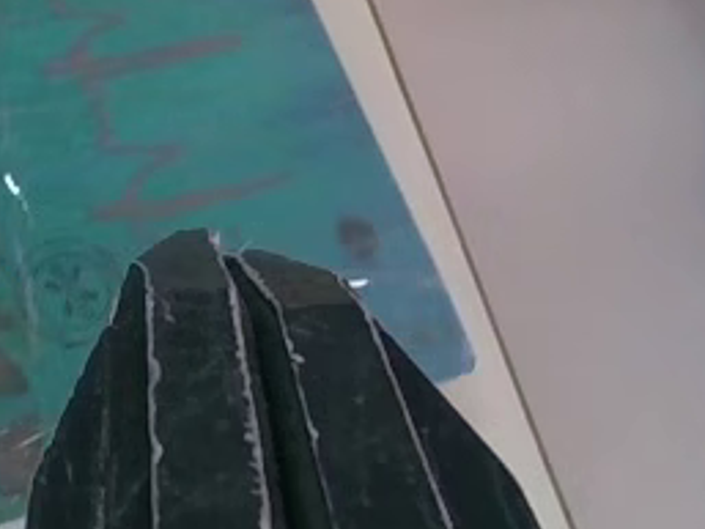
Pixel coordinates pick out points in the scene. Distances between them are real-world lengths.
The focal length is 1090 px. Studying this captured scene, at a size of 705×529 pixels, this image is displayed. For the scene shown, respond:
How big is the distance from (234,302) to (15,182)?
0.175 meters

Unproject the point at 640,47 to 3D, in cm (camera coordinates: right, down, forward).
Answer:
(10.0, -7.7, 40.5)

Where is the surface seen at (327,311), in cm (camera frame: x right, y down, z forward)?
(-0.2, 0.3, 8.0)

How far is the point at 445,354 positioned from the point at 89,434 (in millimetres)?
214

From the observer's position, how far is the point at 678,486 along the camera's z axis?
344 mm

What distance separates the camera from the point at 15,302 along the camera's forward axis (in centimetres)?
23.0

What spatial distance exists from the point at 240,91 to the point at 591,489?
14.9cm

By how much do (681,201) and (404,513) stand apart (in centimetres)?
33.9

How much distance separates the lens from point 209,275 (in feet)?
0.270

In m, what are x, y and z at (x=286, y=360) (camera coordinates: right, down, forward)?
(-0.004, 0.006, 0.074)

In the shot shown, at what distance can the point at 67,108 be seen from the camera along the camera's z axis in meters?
0.254

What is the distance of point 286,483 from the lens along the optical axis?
68 millimetres

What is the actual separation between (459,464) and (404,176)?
26.4cm

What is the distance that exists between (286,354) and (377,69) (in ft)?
0.907

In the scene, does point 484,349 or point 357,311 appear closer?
point 357,311

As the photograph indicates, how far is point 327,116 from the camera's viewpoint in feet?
0.954

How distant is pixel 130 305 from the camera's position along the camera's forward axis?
0.260 ft

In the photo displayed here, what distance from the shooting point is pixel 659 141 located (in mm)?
393

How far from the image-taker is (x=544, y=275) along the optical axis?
13.62 inches

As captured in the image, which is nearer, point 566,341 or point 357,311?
point 357,311
